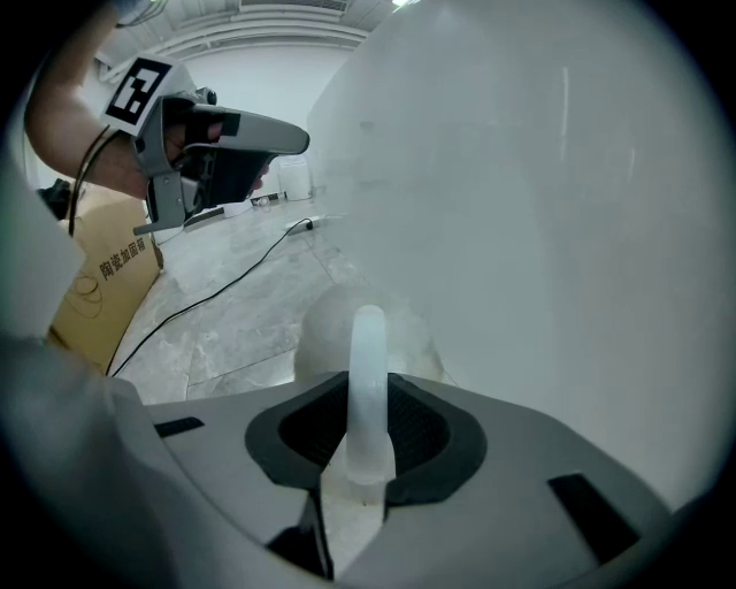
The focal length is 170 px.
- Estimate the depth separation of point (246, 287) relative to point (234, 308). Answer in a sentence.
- Depth difference is 78 mm.
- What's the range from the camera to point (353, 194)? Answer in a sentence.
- It's about 419 mm away.
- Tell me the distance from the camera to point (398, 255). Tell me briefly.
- 343 mm from the camera.
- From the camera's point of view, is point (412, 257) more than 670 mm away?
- no
